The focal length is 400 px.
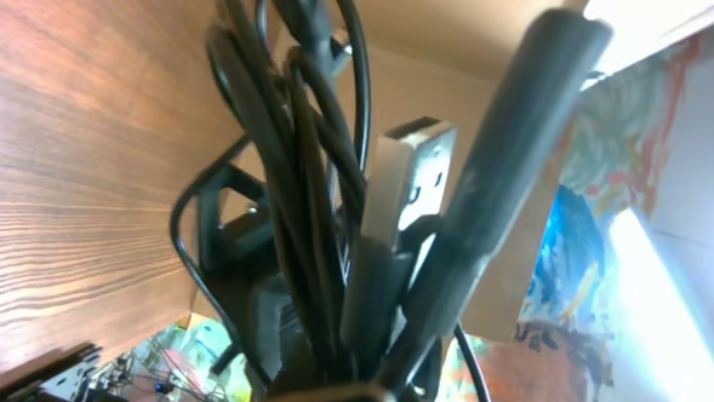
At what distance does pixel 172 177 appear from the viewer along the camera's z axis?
69.0 cm

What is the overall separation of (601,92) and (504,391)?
203.7cm

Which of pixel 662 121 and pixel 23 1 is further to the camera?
pixel 662 121

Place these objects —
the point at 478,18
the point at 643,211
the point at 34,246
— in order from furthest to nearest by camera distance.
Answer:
the point at 643,211 → the point at 478,18 → the point at 34,246

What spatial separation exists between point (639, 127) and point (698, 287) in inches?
40.60

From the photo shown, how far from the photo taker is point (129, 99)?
513 millimetres

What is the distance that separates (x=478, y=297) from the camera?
0.980 m

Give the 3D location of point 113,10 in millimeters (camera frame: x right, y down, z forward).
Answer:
(-280, -219, 439)

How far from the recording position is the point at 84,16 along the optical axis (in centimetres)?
40.3

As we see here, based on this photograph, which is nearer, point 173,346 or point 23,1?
point 23,1

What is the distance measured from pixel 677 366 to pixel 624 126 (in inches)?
57.84

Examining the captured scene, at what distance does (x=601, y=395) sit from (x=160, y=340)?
272.1cm

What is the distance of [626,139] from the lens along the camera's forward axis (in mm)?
2593

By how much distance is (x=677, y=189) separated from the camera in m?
2.511

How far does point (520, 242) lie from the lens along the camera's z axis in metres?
0.984

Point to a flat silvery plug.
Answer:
(409, 178)

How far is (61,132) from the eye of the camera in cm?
42.0

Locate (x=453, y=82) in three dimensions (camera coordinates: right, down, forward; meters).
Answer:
(0.240, -0.293, 0.982)
